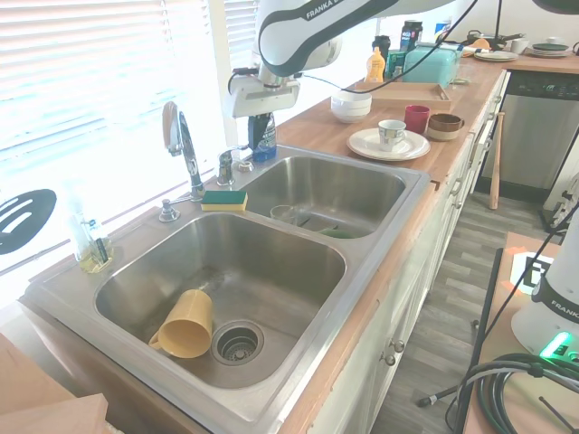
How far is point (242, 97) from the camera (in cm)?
72.9
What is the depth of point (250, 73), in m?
0.724
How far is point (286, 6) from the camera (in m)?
0.655
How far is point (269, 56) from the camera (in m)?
0.603
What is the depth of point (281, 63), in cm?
60.0
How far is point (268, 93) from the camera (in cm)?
78.1
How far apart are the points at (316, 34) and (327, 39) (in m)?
0.019
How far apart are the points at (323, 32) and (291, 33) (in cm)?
5.2
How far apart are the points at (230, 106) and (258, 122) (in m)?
0.101
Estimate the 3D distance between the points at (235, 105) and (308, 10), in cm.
24.1
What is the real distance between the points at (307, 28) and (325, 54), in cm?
9.3
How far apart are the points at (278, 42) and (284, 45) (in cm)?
1.2
